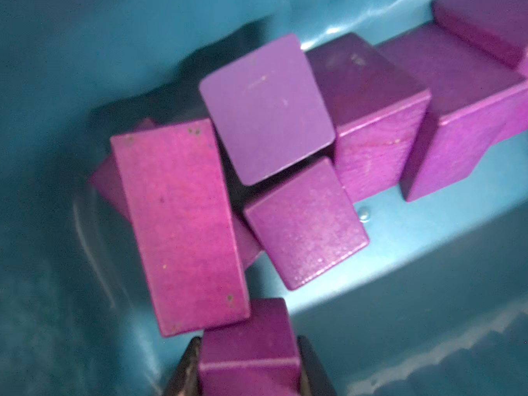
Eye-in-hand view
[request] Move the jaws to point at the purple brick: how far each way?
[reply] 2 mm left and 23 mm up.
